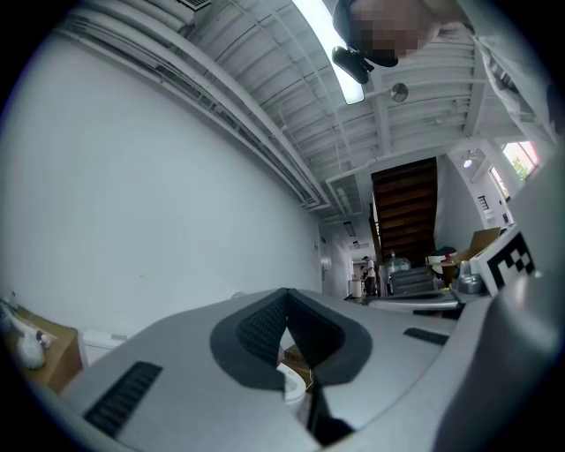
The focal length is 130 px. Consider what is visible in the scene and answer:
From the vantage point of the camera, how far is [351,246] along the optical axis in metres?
4.653

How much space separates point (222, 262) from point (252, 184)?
92.2cm

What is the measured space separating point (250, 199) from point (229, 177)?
0.315 metres

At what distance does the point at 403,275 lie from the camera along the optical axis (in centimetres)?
116.7

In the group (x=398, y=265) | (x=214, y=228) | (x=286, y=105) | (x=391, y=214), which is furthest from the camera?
(x=391, y=214)

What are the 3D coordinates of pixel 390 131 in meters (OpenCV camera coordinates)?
(1.453, -1.279, 1.294)

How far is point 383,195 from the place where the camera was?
6.839ft

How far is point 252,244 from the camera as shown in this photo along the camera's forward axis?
4.209 feet

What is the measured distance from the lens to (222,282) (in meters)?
0.937

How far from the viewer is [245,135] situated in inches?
52.19

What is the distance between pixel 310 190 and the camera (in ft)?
7.024

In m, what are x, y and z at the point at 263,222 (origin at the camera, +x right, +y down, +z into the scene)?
(-0.231, -0.033, 1.503)

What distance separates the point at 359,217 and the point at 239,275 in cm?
323.9

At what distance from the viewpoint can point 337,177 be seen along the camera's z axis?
6.125 ft

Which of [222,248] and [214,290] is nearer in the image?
[214,290]

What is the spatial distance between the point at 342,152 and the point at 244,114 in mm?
1448

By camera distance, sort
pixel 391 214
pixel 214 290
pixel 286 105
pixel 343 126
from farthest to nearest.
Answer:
pixel 391 214 → pixel 343 126 → pixel 286 105 → pixel 214 290

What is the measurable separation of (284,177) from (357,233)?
3.529 m

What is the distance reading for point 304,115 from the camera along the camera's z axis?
1315 mm

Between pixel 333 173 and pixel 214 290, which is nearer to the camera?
pixel 214 290

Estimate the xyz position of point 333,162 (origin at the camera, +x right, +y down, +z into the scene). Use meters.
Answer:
(0.791, -0.994, 1.950)

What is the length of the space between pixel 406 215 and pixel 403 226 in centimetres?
24.3

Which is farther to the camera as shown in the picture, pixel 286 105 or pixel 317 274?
pixel 317 274
